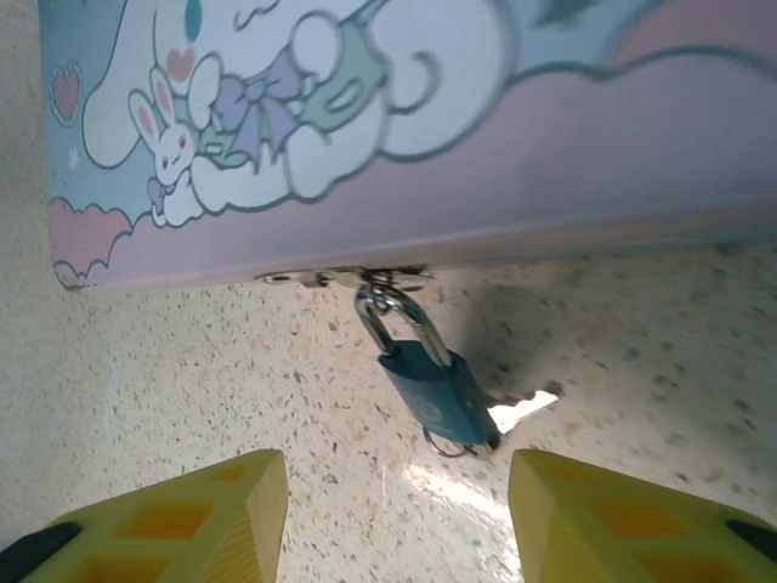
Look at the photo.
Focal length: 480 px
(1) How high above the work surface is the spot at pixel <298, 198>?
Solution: Approx. 7.6 centimeters
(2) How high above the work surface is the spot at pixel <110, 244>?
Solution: Approx. 7.6 centimeters
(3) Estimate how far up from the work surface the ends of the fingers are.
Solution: Approx. 4.7 centimeters
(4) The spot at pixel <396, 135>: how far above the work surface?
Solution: Approx. 7.5 centimeters
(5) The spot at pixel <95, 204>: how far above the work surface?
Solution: Approx. 7.6 centimeters
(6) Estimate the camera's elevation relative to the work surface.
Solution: Approx. 12.2 centimeters
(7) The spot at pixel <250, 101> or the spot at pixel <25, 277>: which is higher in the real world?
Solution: The spot at pixel <250, 101>
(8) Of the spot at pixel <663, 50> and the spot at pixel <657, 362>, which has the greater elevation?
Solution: The spot at pixel <663, 50>
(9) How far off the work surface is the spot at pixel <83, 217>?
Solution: Approx. 7.6 centimeters
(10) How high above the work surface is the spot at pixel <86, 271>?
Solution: Approx. 7.6 centimeters
